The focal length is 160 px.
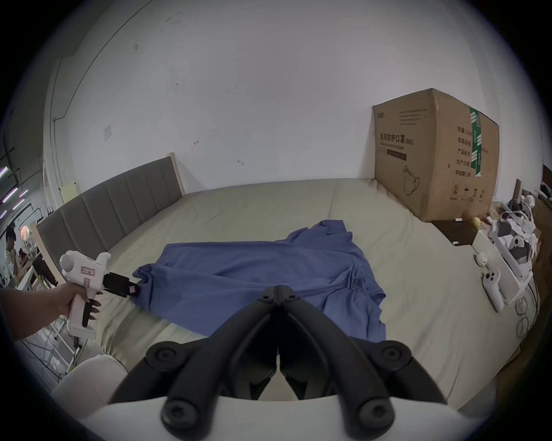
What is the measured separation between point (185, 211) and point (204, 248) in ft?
1.559

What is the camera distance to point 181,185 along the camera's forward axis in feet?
4.072

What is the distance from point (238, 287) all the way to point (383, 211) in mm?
589

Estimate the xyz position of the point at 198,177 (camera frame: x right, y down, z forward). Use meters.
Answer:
(-0.630, -0.349, 1.202)

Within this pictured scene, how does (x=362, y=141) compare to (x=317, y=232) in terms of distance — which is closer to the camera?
(x=317, y=232)

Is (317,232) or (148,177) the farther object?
(148,177)

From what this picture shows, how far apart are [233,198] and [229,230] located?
1.230 ft

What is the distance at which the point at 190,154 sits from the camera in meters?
1.111

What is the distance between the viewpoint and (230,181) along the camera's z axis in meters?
1.176

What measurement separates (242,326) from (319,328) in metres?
0.035

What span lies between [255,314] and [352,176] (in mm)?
1127

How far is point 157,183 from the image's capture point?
967 mm

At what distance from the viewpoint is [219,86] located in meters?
0.833

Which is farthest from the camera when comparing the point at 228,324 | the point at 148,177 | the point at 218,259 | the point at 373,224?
the point at 148,177

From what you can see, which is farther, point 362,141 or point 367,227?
point 362,141

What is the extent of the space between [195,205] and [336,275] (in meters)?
0.889

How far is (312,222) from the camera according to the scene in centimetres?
56.3

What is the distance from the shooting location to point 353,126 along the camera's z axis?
0.848m

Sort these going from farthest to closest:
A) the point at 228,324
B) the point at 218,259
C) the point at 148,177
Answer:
the point at 148,177 > the point at 218,259 > the point at 228,324

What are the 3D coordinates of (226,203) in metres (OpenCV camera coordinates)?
(-0.265, -0.090, 0.842)

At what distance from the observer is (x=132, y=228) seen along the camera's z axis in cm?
75.7

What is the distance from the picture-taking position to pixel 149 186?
2.920ft

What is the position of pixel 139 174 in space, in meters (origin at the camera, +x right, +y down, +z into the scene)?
(-0.897, -0.306, 0.801)
